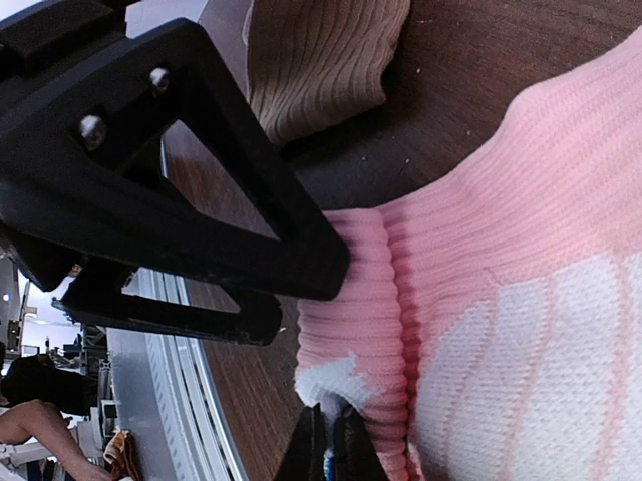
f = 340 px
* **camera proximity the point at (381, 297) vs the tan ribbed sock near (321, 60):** the point at (381, 297)
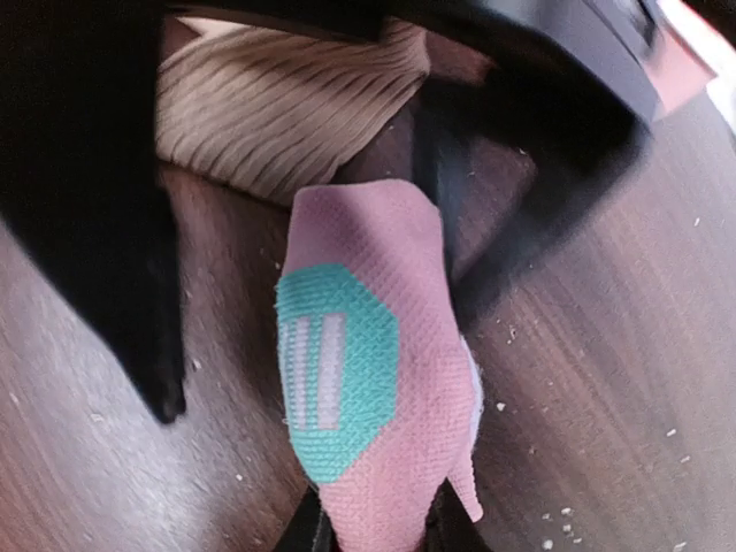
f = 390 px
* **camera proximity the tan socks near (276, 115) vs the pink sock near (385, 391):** the pink sock
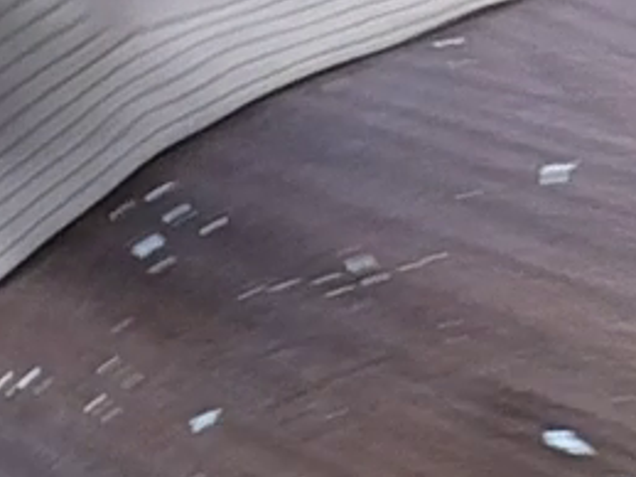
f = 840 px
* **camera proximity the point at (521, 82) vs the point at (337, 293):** the point at (337, 293)
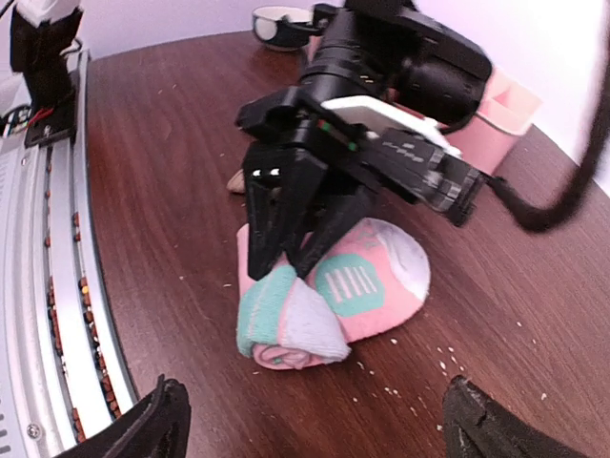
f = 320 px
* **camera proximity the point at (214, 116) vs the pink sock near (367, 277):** the pink sock near (367, 277)
